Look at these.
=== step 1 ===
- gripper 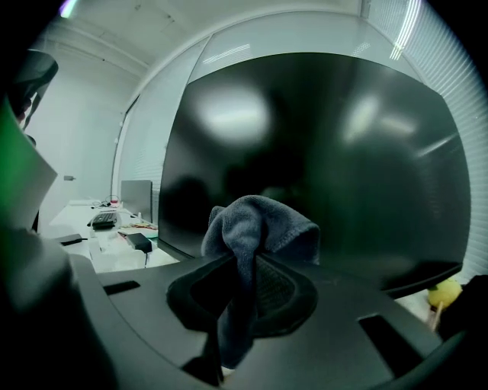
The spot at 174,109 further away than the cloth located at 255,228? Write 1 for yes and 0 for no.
1

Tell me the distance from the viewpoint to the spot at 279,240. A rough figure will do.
4 in

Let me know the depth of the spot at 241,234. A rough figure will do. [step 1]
4 in

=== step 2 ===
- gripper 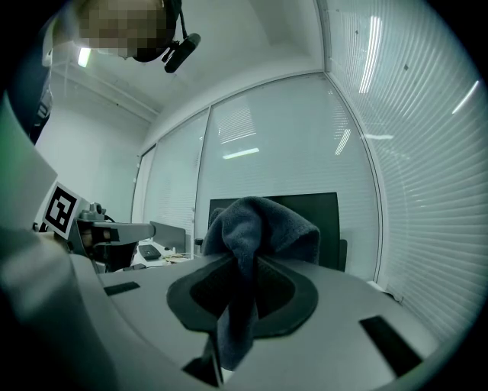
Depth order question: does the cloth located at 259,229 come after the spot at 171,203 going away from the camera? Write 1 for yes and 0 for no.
0

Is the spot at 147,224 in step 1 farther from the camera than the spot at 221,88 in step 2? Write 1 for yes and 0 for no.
0

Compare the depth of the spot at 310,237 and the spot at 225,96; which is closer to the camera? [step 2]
the spot at 310,237

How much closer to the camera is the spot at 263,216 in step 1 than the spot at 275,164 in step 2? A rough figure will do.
24 in

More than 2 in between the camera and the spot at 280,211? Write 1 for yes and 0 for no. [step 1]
1

